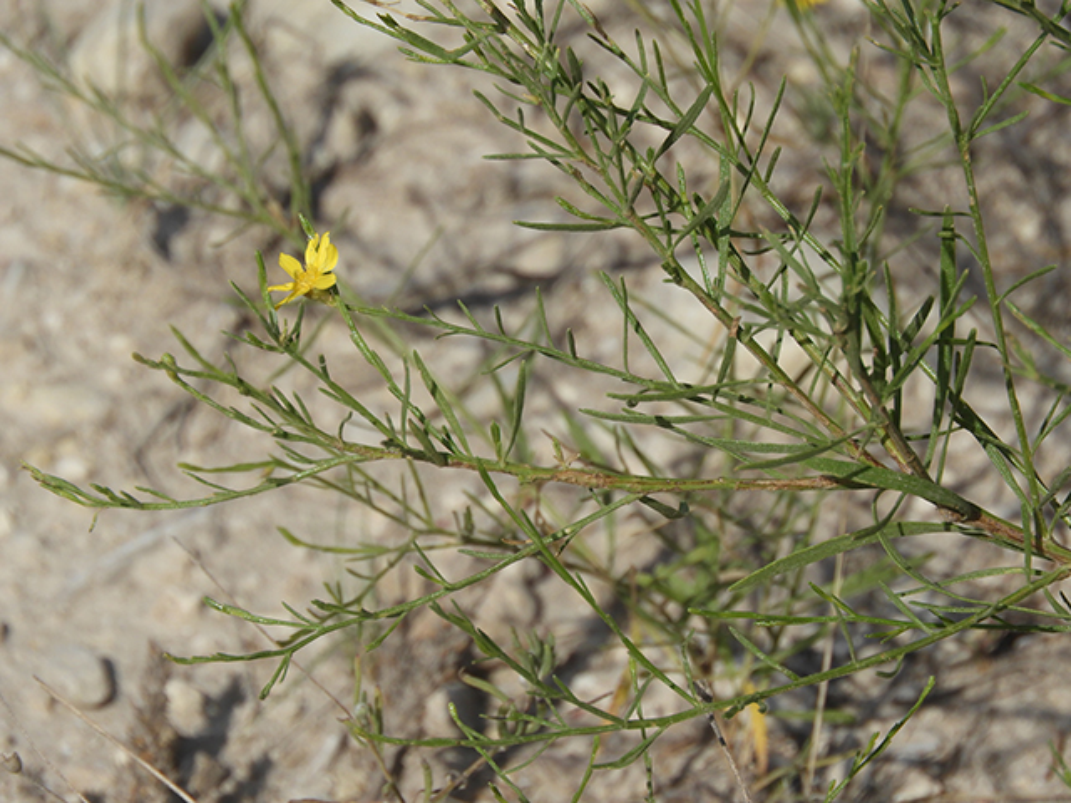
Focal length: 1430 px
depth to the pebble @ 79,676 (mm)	220
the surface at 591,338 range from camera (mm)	262
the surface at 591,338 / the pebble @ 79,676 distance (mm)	105
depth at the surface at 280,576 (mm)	237
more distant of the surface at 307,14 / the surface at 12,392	surface at 307,14
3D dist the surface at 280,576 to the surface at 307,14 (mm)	122
